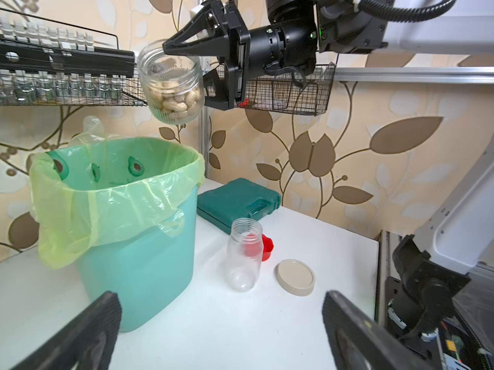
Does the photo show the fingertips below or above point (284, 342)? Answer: above
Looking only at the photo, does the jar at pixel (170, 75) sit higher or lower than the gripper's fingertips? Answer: higher
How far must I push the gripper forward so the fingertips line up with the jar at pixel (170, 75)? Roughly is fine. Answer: 235 mm
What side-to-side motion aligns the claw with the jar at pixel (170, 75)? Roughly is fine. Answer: 67 mm left
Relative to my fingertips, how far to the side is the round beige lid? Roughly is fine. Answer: 160 mm right
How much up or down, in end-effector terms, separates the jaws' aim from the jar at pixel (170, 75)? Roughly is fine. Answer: 86 mm up
